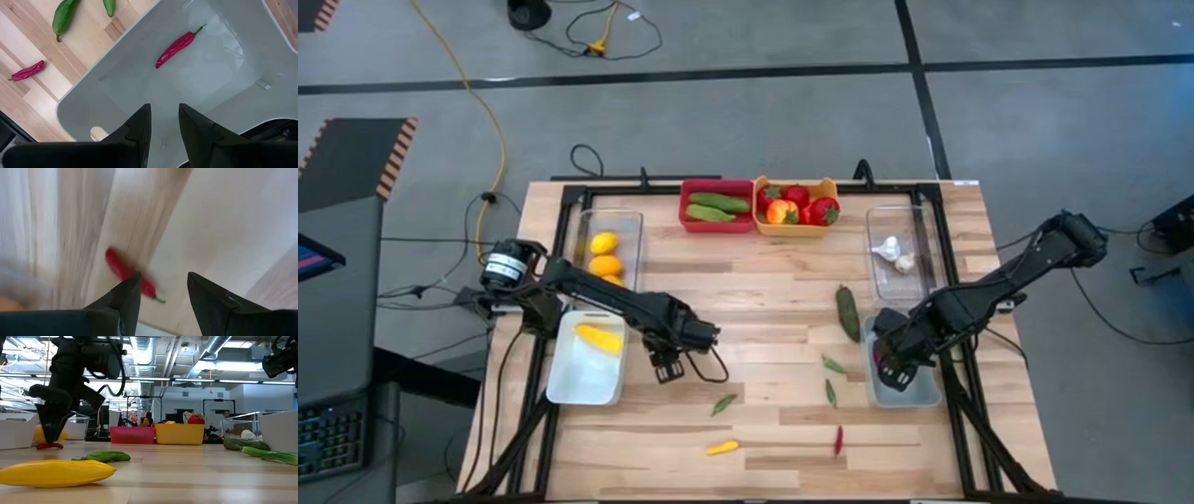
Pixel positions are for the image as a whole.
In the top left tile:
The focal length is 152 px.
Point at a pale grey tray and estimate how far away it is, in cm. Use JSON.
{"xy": [223, 88], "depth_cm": 18.3}
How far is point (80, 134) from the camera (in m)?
0.143
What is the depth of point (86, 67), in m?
0.201
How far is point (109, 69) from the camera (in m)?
0.193
